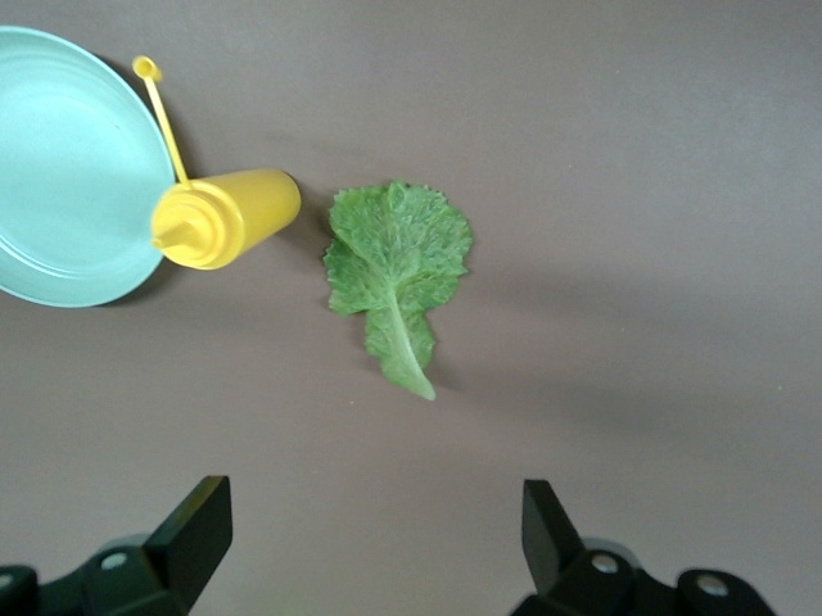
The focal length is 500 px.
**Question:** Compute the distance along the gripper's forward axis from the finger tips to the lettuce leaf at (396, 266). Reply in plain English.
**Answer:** Around 0.232 m to go.

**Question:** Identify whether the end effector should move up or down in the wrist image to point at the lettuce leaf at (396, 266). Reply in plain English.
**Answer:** Direction: up.

